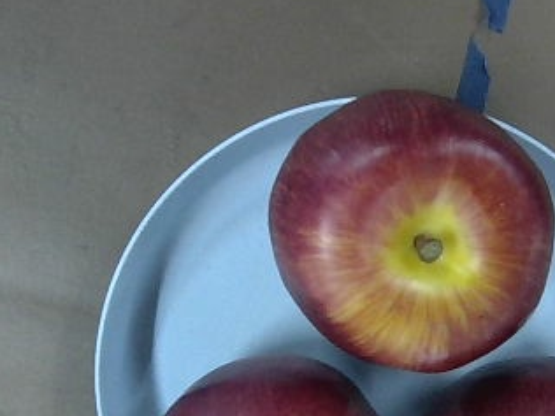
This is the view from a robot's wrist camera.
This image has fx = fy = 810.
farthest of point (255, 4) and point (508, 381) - point (255, 4)
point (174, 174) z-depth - 0.277 m
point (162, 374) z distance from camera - 0.277 m
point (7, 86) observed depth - 0.279 m
